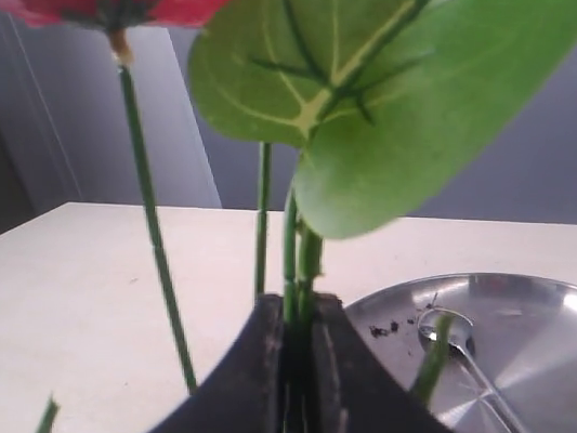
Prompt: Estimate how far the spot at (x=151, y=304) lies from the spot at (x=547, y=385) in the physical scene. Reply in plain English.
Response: ~36.5 centimetres

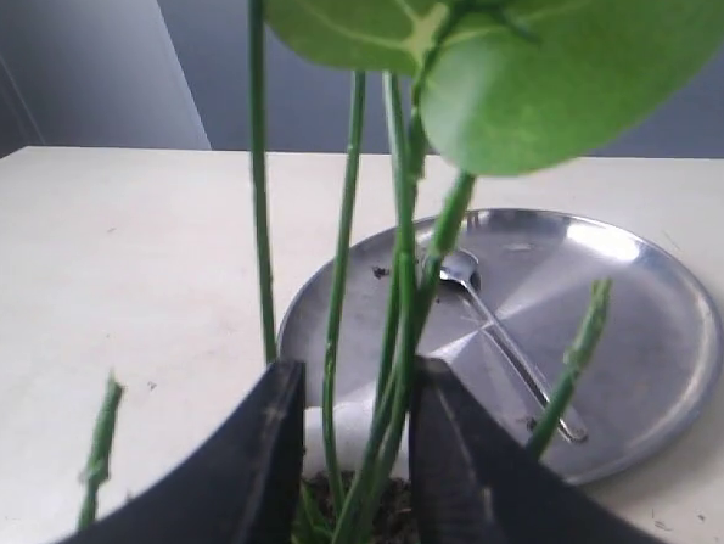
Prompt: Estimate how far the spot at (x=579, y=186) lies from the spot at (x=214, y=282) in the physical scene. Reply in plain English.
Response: ~32.3 centimetres

